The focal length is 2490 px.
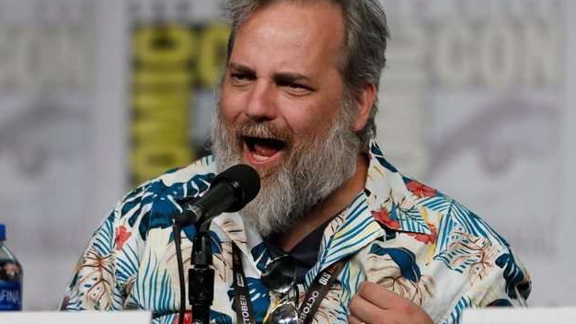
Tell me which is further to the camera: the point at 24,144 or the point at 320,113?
the point at 24,144

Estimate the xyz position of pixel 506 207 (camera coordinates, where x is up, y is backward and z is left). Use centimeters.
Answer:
(-15, -849, -74)

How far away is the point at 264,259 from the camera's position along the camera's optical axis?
5.64 metres

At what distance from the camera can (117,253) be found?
5.78 meters

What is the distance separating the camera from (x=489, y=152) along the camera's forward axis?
339 inches

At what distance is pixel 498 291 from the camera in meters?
5.45

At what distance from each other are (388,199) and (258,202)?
1.10ft

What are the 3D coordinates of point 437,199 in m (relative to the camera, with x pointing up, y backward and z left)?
(-0.09, -5.87, -0.35)

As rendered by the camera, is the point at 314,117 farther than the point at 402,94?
No

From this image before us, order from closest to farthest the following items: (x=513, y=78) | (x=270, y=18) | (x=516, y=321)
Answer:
(x=516, y=321) < (x=270, y=18) < (x=513, y=78)

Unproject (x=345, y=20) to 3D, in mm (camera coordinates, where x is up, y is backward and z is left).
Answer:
(328, -5792, -134)

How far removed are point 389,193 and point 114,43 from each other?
3.37 m

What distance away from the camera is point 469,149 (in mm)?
8607

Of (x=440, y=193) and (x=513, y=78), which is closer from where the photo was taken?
(x=440, y=193)

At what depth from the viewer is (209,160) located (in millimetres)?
6179

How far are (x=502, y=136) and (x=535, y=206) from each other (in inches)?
11.3

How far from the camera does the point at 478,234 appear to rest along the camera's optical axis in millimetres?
5659

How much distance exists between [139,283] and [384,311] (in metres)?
0.84

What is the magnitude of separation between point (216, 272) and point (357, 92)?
2.10 ft

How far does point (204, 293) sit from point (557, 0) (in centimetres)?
448

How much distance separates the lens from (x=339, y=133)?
5.81 metres

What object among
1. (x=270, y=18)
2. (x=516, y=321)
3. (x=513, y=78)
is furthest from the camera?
(x=513, y=78)

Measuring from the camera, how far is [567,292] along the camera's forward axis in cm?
856
